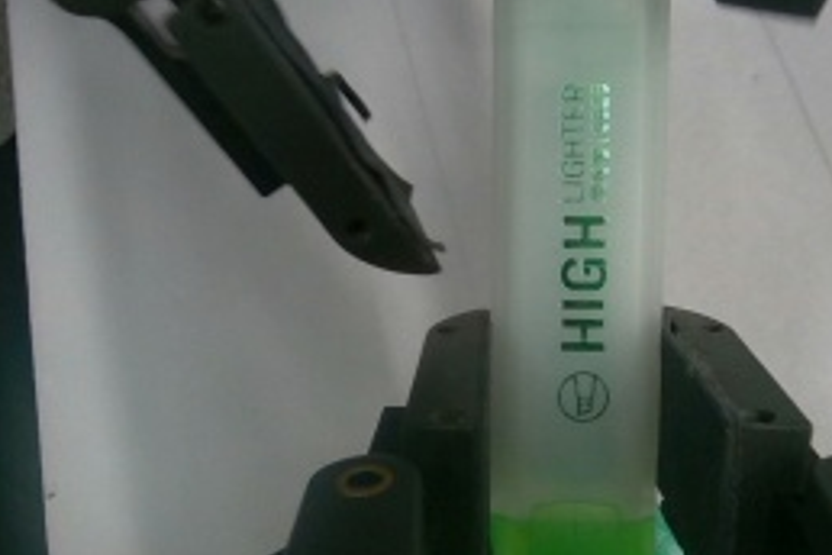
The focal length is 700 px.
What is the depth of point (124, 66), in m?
0.19
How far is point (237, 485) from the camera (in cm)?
15.8
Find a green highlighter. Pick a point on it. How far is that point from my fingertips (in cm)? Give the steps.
Where the fingertips would meet: at (566, 382), depth ≈ 11.2 cm
Green highlighter: at (582, 1), depth ≈ 7.8 cm
Forward = object depth - fingertip depth = 7.8 - 11.2 = -3.4 cm
Right of the fingertips ≈ -0.1 cm
Down from the fingertips ≈ -4.5 cm
Straight-line distance = √(forward² + right² + down²) = √((-3.4)² + (-0.1)² + (-4.5)²) = 5.6 cm
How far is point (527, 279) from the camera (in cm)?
8.1
